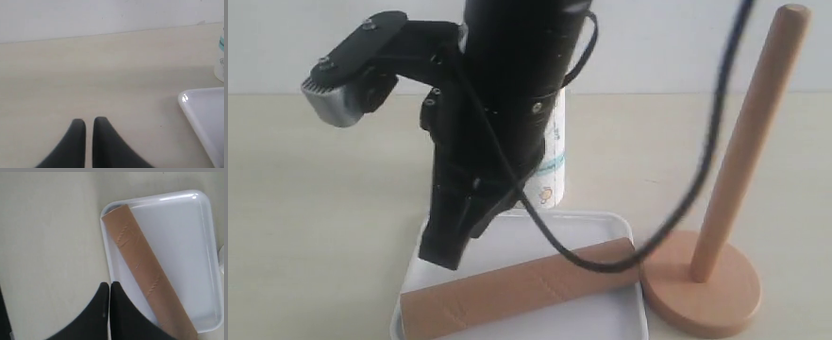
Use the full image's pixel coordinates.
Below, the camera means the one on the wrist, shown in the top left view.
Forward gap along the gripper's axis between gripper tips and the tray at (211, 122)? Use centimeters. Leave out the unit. 21
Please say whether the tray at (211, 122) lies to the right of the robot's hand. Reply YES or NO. YES
